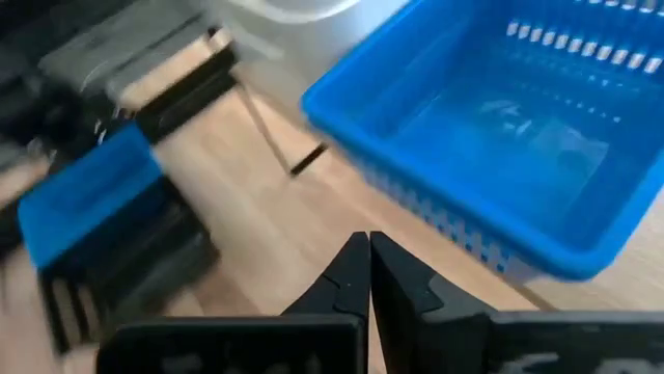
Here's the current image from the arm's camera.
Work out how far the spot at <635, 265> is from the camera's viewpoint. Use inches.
10.4
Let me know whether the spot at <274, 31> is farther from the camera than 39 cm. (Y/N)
N
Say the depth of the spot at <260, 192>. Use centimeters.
39.6
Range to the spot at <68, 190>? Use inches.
16.1
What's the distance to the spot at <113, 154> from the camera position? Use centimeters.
42.3
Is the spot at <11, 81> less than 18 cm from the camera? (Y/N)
N
